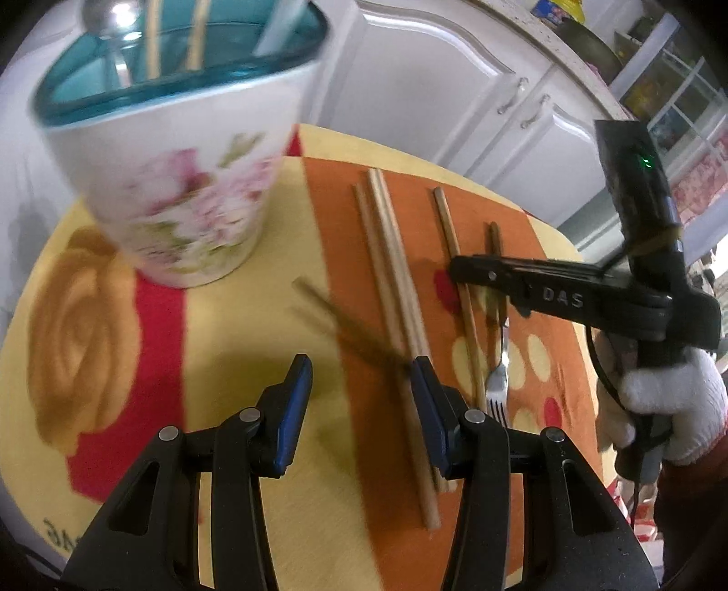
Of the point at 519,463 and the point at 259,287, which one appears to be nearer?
the point at 519,463

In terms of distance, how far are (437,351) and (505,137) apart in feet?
1.910

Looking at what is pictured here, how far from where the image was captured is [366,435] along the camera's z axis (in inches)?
5.19

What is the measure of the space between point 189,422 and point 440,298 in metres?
0.169

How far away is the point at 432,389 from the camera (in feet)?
0.307

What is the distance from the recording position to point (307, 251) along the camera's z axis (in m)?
0.168

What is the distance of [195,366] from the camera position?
0.389 ft

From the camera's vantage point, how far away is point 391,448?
0.434 feet

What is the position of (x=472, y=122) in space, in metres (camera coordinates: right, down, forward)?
(0.235, -0.369, 0.470)

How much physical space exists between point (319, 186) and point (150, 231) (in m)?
0.139

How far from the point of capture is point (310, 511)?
0.105 m

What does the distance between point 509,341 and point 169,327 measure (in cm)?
22.7

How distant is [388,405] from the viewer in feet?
0.468

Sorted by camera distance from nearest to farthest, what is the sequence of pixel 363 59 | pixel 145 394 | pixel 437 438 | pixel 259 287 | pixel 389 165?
pixel 437 438, pixel 145 394, pixel 259 287, pixel 389 165, pixel 363 59

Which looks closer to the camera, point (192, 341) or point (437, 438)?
point (437, 438)

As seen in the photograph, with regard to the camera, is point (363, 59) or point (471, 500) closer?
point (471, 500)

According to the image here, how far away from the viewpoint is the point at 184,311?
12.8 cm

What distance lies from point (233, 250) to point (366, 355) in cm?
9.0

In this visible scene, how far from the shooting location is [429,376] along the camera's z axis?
102 millimetres

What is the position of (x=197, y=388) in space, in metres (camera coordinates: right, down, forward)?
(-0.079, 0.044, 0.114)

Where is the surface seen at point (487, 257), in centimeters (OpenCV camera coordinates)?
(8.2, -2.6, 16.8)

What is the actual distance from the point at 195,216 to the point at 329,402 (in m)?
0.105

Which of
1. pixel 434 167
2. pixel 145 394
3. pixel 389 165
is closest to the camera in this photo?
pixel 145 394
